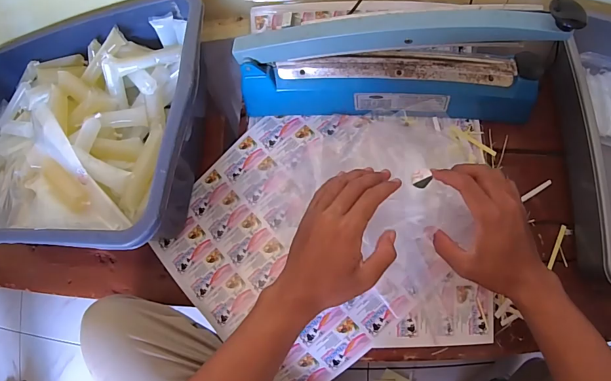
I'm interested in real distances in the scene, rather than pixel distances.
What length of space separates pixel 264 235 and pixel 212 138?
0.174 meters

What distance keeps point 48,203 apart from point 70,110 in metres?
0.152

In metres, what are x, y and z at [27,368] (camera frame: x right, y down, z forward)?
(-0.746, 0.448, 0.798)

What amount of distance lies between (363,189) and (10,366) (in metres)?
1.075

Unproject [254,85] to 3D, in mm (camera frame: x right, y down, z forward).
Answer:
(-67, -135, 505)

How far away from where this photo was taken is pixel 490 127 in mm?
521

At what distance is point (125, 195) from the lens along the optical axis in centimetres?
48.0

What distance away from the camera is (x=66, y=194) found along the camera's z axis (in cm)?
47.4

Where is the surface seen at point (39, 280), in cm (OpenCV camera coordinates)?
(-44.5, 14.0, 54.9)

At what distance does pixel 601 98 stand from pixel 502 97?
206 mm

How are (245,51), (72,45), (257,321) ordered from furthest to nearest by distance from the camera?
1. (72,45)
2. (245,51)
3. (257,321)

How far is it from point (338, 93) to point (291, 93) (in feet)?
0.202

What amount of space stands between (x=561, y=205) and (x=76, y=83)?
0.739 metres

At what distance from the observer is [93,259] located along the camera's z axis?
54.1 cm

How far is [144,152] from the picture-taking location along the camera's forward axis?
19.50 inches

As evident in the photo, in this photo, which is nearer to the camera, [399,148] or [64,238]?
[64,238]

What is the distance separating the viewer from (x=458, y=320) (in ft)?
1.465

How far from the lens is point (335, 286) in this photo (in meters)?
0.373

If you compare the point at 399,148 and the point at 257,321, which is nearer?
the point at 257,321

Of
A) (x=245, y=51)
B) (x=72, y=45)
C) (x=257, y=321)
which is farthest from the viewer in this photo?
(x=72, y=45)

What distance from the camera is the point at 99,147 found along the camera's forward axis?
0.524m

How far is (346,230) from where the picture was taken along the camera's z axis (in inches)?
14.92
